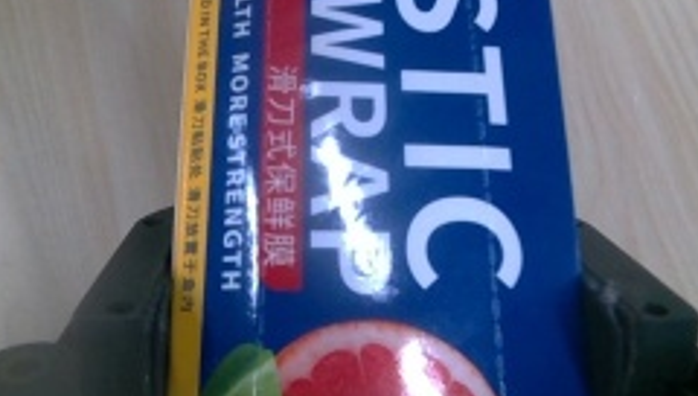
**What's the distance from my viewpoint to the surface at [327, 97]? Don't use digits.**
Seven centimetres

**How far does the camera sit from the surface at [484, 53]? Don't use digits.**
Seven centimetres

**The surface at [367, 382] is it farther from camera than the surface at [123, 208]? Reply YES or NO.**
NO

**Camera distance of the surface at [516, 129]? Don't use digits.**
Seven centimetres

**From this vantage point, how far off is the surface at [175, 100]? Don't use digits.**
Twenty centimetres

